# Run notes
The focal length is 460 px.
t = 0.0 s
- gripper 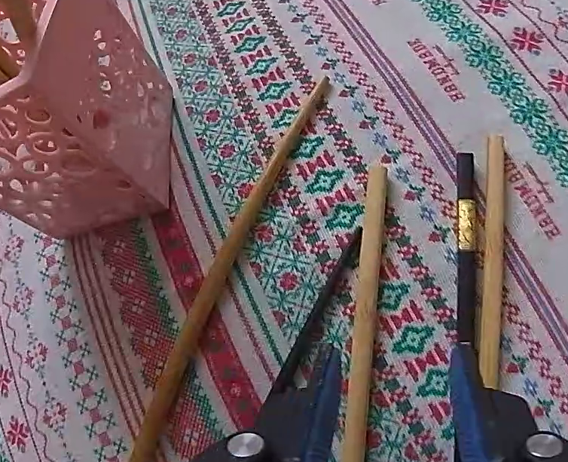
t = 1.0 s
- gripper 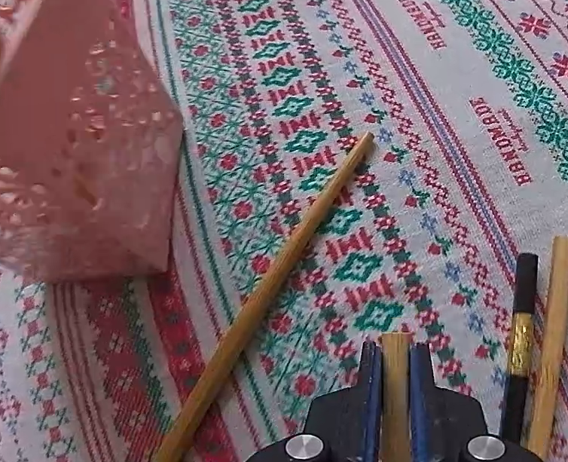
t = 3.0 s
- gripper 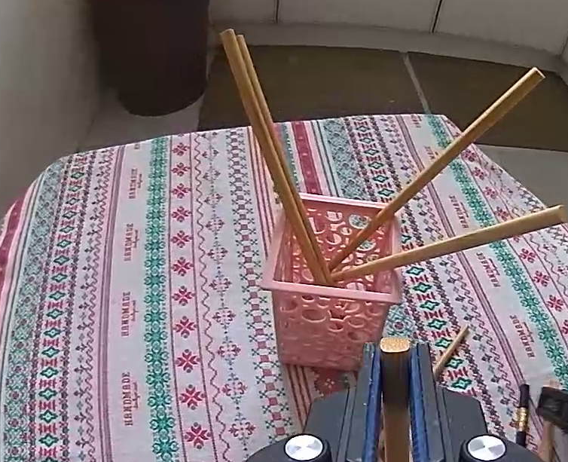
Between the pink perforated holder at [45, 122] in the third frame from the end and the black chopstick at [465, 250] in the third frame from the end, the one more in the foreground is the pink perforated holder.
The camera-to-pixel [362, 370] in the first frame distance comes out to six inches.
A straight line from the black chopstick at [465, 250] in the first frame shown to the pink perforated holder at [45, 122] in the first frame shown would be six inches long.
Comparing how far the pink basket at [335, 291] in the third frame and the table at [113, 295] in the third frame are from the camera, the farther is the table.
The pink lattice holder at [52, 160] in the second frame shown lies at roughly four inches from the camera.
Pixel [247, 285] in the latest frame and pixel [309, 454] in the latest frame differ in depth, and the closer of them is pixel [309, 454] in the latest frame.
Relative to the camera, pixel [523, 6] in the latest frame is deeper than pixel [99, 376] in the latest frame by twenty-seven inches.
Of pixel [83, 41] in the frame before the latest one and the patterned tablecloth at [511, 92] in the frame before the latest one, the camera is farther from the patterned tablecloth at [511, 92] in the frame before the latest one.
